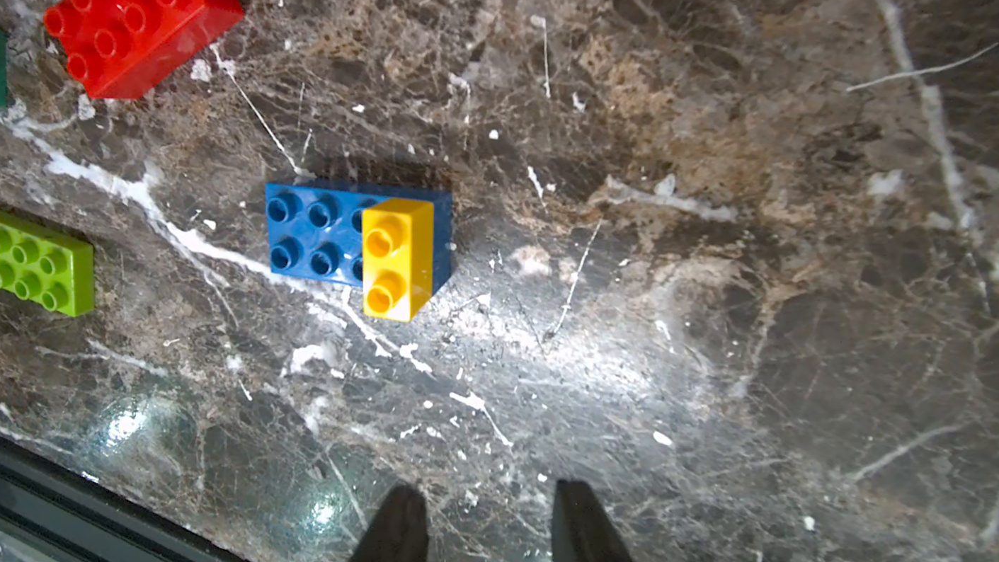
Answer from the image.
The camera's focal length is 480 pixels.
Relative to the lime-green brick @ (21, 258), the yellow brick @ (399, 223) is on the right in the image.
From the camera's view, the hand is located, with respect to the blue brick @ (314, 214), on the right.
Pushing the lime-green brick @ (21, 258) to the yellow brick @ (399, 223) moves it, in depth from the camera, closer
